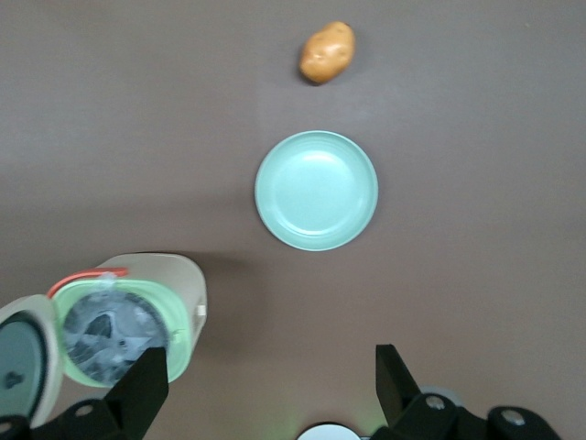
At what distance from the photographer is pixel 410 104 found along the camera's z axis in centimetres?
58.2

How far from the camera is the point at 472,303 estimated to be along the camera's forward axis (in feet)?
2.16

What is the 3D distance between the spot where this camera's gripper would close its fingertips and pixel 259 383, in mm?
595

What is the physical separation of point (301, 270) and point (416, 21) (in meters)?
0.45

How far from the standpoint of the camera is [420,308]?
2.161 feet

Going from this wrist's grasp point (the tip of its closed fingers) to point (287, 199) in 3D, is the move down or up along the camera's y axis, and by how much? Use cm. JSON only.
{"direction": "up", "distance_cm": 8.9}

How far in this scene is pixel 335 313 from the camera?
0.66 metres

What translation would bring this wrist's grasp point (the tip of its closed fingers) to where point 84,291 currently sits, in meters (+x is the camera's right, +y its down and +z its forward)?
(-0.268, 0.040, 0.303)

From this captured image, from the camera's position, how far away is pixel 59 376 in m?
0.47

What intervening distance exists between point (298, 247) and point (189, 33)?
38.6cm

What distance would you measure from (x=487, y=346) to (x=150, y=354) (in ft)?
2.36

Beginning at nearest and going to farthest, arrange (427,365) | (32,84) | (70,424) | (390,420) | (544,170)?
(70,424) → (390,420) → (32,84) → (544,170) → (427,365)

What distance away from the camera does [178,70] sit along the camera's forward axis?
0.56 m

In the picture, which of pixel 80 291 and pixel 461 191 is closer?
pixel 80 291

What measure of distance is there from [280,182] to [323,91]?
16.5 cm

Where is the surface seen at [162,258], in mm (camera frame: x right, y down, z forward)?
(-223, 62, 582)

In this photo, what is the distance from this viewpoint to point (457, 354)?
26.79 inches

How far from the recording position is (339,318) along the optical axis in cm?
65.9

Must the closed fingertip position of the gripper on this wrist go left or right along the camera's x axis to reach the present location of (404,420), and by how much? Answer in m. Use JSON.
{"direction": "right", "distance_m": 0.037}

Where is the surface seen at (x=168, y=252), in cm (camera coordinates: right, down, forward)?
(-22.9, 5.7, 62.5)

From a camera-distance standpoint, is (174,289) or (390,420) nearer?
(390,420)

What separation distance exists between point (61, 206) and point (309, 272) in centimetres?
44.6

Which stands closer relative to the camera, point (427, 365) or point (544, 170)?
point (544, 170)

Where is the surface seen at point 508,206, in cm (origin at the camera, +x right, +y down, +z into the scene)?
(37.5, -2.5, 62.1)

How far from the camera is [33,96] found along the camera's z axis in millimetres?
568

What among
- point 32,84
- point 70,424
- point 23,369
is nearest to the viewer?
point 70,424

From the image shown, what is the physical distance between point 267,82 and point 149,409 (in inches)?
20.99
